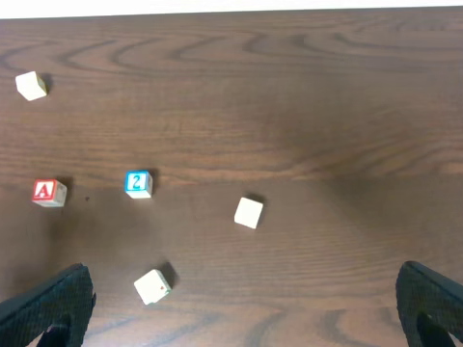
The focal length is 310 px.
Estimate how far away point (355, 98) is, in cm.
52.3
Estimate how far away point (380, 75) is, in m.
0.543
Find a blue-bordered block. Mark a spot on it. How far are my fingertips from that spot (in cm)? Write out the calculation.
Where the fingertips would meet: at (238, 286), depth ≈ 9.5 cm
Blue-bordered block: at (138, 184), depth ≈ 43.0 cm
Ahead = object depth - fingertip depth = 43.0 - 9.5 = 33.5 cm
Right of the fingertips ≈ -13.8 cm
Down from the fingertips ≈ -1.7 cm
Distance = √(ahead² + right² + down²) = √(33.5² + (-13.8)² + (-1.7)²) = 36.3 cm
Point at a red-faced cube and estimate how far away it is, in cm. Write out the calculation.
Pixel: (47, 194)
Edge pixels: (49, 179), (49, 206)
Span in pixels = 206 - 179 = 27 px
Physical span ≈ 3.7 cm
Depth = focal length · physical span / span in pixels = 310 · 3.7 / 27 = 42.5 cm
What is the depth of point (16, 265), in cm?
41.8
